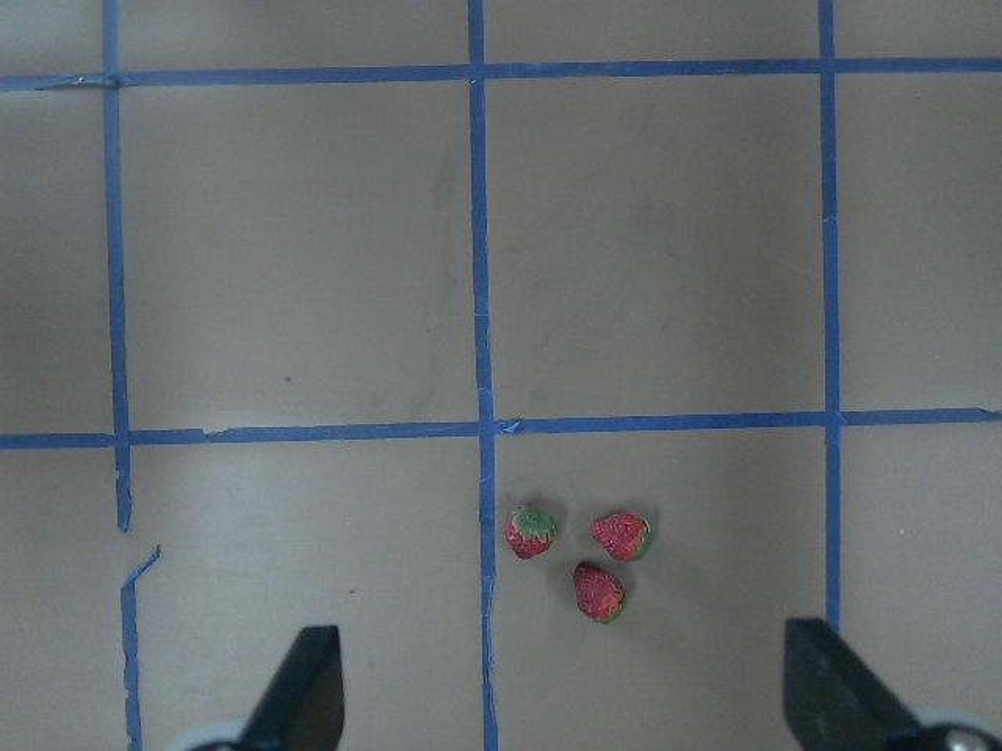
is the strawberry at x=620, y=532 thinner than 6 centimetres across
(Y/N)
Y
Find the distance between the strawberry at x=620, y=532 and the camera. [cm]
47.0 centimetres or so.
